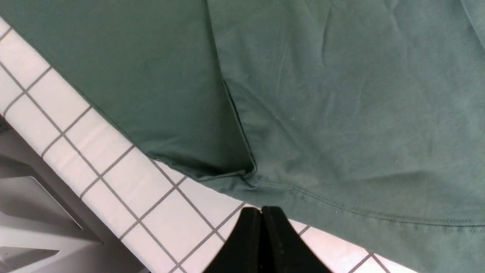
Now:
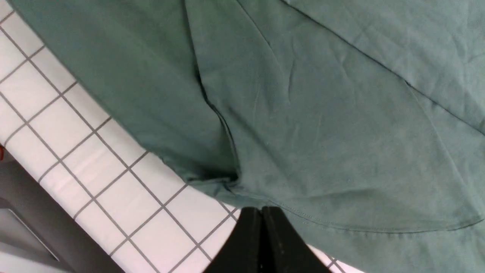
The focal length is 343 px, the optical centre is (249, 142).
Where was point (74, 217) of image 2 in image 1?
[80, 196]
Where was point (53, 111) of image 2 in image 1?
[50, 81]
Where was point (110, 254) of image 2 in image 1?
[120, 237]
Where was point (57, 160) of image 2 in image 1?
[60, 134]
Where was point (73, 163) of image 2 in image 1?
[76, 137]
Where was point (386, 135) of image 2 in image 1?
[447, 105]
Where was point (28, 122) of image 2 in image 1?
[26, 90]
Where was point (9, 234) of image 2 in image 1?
[32, 203]
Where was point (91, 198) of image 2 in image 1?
[97, 176]
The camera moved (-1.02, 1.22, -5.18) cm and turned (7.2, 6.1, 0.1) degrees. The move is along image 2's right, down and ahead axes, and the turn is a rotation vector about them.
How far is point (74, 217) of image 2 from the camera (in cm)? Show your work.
Same point in image 1: (80, 196)
Lens distortion: small
Corrected for the turn = (80, 196) rotated by (-7.2, -6.1, -0.1) degrees = (26, 247)
Shift in x = 26 - 74 = -48 px
Pixels from centre = 26 - 249 = -223 px
Depth = (focal length * move right - pixels from centre * move ahead) / shift = (343 * (-1.02) - (-223) * (-5.18)) / (-48) = (-349.86 - 1155.14) / (-48) = -1505 / (-48) = 31.4 cm
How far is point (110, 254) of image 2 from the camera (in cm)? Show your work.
Same point in image 1: (120, 237)
Lens distortion: small
Corrected for the turn = (120, 237) rotated by (-7.2, -6.1, -0.1) degrees = (69, 292)
Shift in x = 69 - 110 = -41 px
Pixels from centre = 69 - 249 = -180 px
Depth = (focal length * move right - pixels from centre * move ahead) / shift = (343 * (-1.02) - (-180) * (-5.18)) / (-41) = (-349.86 - 932.4) / (-41) = -1282.26 / (-41) = 31.3 cm
